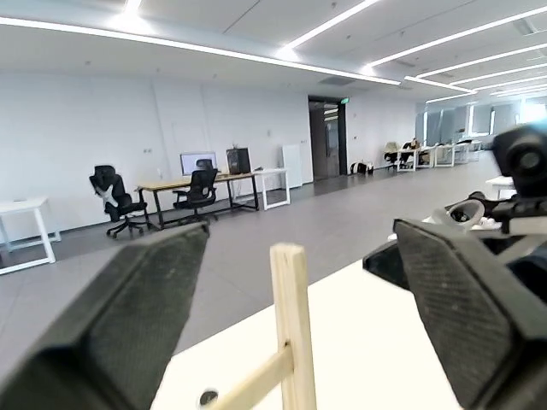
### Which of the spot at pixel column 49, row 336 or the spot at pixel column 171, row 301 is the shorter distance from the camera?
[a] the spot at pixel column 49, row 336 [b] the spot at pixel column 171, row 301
a

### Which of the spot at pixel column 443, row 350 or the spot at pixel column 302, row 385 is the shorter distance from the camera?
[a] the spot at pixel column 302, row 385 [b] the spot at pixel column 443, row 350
b

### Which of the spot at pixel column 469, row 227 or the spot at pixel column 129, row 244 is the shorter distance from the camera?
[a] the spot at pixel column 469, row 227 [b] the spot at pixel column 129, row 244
b

